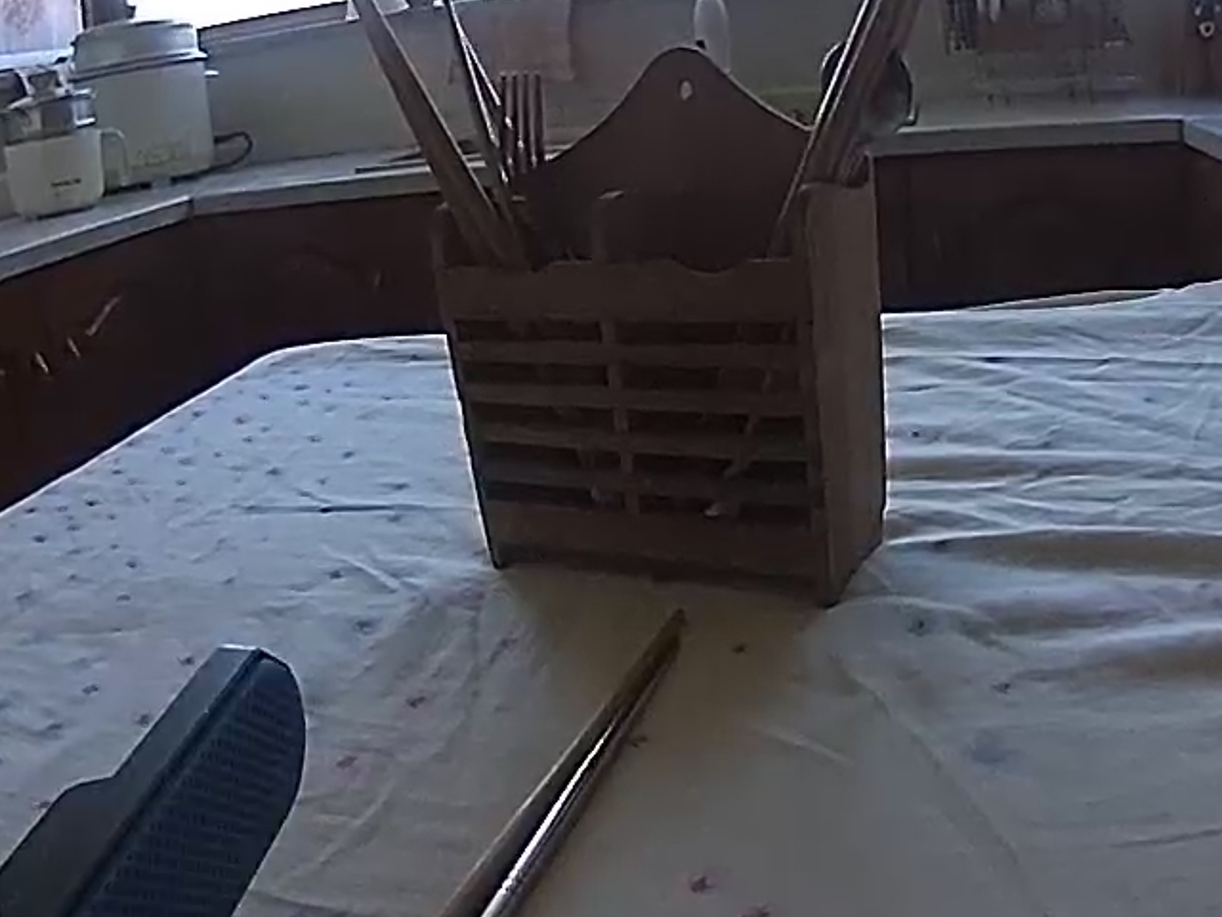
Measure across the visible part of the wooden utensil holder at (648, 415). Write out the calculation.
Physical size ≈ 15.6 cm
Edges: (464, 426), (882, 388)
Apparent size = √((882 - 464)² + (426 - 388)²) = 420 px
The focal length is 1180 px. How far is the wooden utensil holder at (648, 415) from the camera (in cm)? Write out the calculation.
Distance = focal length × physical size / apparent size = 1180 × 15.6 / 420 = 43.8 cm
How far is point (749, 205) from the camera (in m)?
0.433
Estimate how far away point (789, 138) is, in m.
0.425
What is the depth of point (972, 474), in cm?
48.7
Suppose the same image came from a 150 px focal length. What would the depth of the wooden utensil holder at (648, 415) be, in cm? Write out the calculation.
Distance = focal length × physical size / apparent size = 150 × 15.6 / 420 = 5.6 cm
